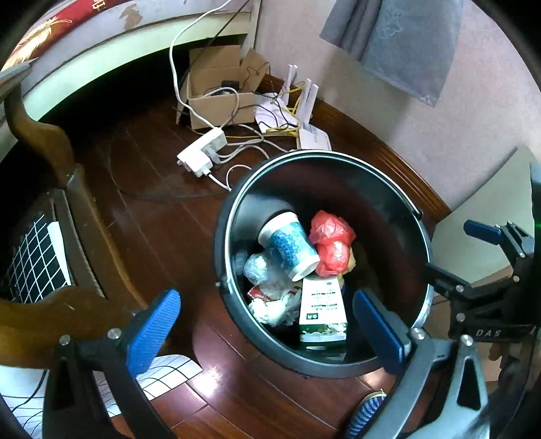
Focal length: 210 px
Question: What's the distance to the white router at (312,136) from the camera position in inches? Round it.
Answer: 21in or so.

Question: Find how much deeper the spot at (249,244) is than the round black plastic bin at (416,216) in this image. I need it in inches. Round it.
Answer: 4in more distance.

Question: Work out how far the dark wooden floor at (163,216) is from the camera's viewpoint. I need it in inches. Round it.
Answer: Somewhere near 17in.

Question: Can you tell how far the open brown cardboard box at (216,101) is from the camera in inches? Round it.
Answer: Depth: 19in.

